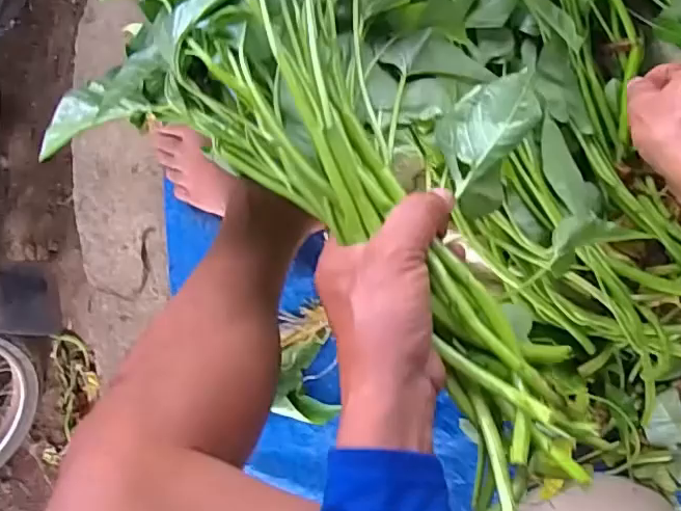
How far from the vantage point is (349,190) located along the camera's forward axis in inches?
15.68

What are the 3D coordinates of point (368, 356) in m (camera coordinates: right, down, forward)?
(0.015, 0.055, 0.351)

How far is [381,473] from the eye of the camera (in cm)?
33.4

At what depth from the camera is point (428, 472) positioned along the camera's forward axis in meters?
0.352

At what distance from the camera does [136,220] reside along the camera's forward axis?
77.5 centimetres

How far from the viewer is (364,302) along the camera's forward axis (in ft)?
1.187

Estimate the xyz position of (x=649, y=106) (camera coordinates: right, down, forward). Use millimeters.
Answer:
(233, -127, 459)

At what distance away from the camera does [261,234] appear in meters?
0.575

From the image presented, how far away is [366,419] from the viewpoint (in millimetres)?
347

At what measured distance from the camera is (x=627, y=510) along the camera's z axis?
59.7 centimetres

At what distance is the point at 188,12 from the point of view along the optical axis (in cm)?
41.0
